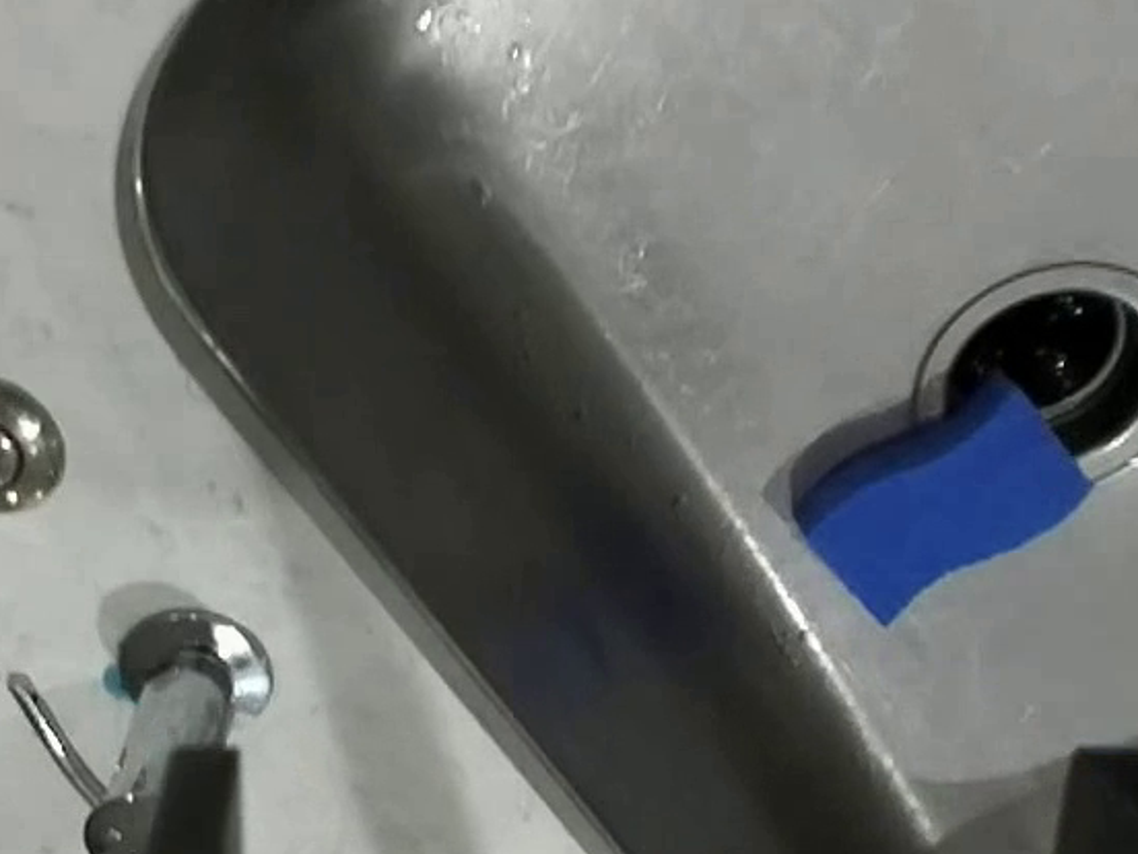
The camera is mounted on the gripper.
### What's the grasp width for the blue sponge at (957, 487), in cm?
Approx. 6.9 centimeters

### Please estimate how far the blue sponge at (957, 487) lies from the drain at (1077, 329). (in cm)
Approx. 8.4 centimeters

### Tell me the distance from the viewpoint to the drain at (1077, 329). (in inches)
Approx. 26.3 inches

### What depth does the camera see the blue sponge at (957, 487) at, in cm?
Approx. 68.5 centimeters

